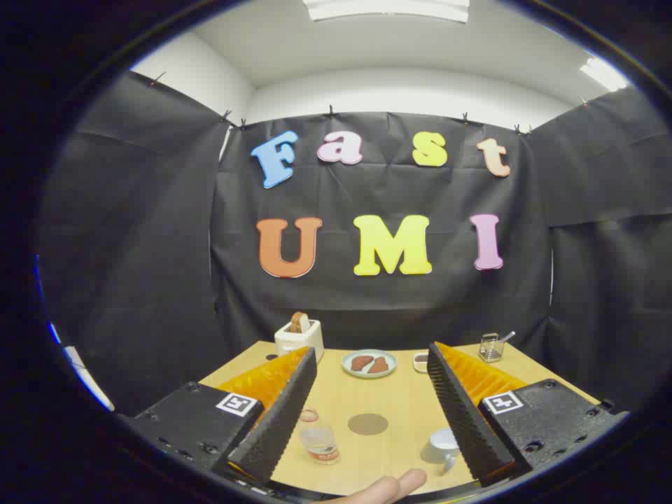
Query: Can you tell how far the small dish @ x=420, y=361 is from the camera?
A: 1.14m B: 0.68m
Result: B
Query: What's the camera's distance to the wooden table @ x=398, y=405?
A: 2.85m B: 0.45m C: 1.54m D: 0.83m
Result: B
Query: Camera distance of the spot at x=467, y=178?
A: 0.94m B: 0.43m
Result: A
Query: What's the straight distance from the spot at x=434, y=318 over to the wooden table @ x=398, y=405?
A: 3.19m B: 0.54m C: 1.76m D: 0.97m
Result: B
